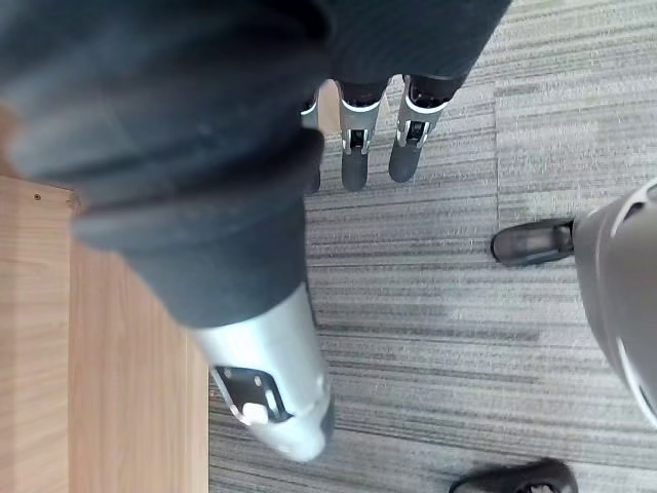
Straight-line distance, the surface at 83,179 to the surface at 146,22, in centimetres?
2.2 centimetres

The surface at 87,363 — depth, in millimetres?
713 millimetres

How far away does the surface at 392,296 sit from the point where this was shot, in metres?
0.568 metres

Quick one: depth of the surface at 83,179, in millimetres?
43 millimetres

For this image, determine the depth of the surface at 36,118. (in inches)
1.5 inches

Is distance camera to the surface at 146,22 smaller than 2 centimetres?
nope

